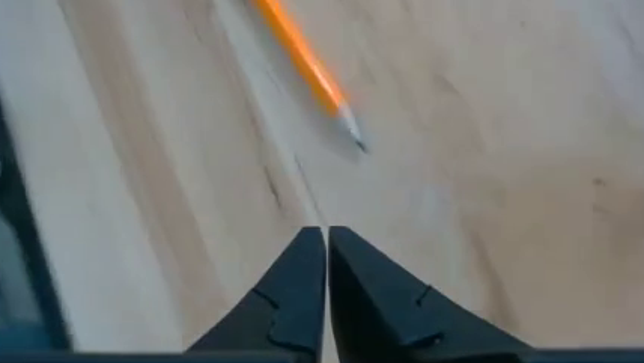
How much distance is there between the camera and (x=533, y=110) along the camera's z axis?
124mm

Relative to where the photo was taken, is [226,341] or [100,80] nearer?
[226,341]

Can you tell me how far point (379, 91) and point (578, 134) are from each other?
0.052 metres

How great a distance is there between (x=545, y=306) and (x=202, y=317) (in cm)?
11.4

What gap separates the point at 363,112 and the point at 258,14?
51mm

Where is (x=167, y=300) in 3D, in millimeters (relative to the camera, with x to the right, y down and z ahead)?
(-59, 46, 186)

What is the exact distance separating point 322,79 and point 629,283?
94 mm

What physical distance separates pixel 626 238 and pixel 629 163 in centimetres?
1.7

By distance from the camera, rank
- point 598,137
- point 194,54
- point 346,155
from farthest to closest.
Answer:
point 194,54, point 346,155, point 598,137

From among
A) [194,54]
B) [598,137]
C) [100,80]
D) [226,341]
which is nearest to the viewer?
[226,341]

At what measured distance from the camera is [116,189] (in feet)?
0.651

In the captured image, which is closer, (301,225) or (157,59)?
(301,225)

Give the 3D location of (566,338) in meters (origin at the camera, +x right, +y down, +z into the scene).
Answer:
(0.059, 0.038, 0.123)

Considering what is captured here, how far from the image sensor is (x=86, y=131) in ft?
0.679

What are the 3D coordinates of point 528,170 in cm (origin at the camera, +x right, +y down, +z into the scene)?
(5.1, -0.3, 12.5)

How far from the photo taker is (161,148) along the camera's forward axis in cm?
18.5

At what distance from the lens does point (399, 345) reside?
62mm

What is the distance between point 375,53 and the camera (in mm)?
143

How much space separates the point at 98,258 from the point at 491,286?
159 millimetres

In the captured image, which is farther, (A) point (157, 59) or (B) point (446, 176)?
(A) point (157, 59)

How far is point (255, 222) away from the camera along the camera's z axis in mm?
165

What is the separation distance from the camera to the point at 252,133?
16.5cm

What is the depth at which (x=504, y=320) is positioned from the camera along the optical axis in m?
0.129
